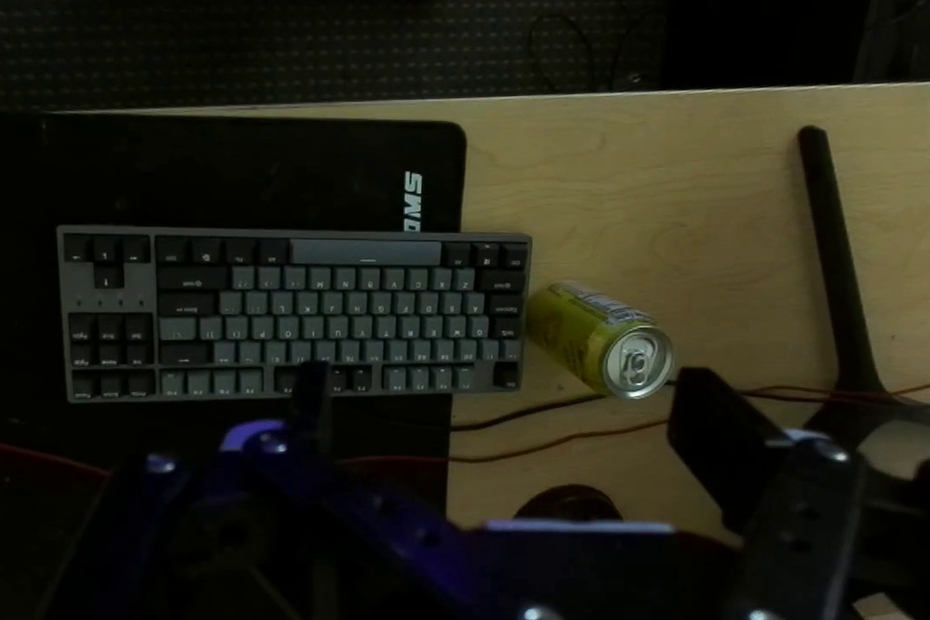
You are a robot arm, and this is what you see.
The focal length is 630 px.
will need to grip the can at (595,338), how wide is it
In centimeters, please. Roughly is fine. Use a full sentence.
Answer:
To fit around the can at (595,338), the fingers should spread 6 cm.
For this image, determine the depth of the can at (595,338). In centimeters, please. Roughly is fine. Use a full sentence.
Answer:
Along the camera's viewing axis, the can at (595,338) is 45 cm out.
